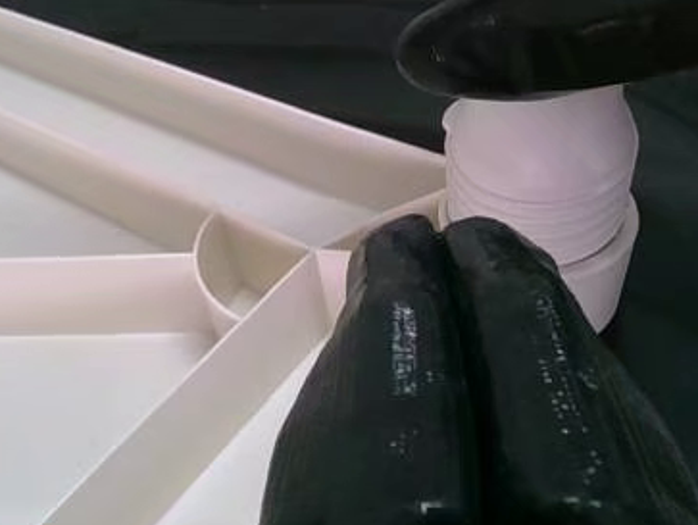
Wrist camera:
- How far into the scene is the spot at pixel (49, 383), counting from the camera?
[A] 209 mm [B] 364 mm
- [A]
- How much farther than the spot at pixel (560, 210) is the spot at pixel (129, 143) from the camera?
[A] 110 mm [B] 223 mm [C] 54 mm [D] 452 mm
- [A]
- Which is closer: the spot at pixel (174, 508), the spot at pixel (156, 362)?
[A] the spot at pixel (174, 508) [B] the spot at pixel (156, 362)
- [A]
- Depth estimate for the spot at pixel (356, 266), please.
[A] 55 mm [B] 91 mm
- [B]
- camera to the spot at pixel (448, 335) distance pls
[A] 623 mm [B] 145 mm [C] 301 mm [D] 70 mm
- [D]
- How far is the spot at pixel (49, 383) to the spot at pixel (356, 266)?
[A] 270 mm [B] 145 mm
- [B]
